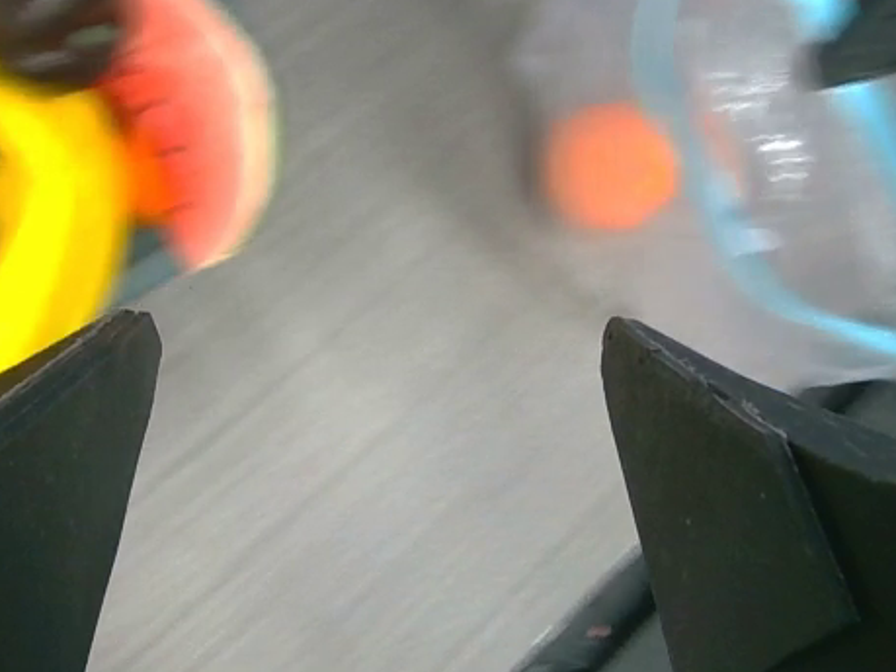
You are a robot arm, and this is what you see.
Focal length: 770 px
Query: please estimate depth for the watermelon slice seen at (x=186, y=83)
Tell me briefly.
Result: The watermelon slice seen at (x=186, y=83) sits about 336 mm away.
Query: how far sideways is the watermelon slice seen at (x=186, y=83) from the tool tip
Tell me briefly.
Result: About 86 mm left, I think.
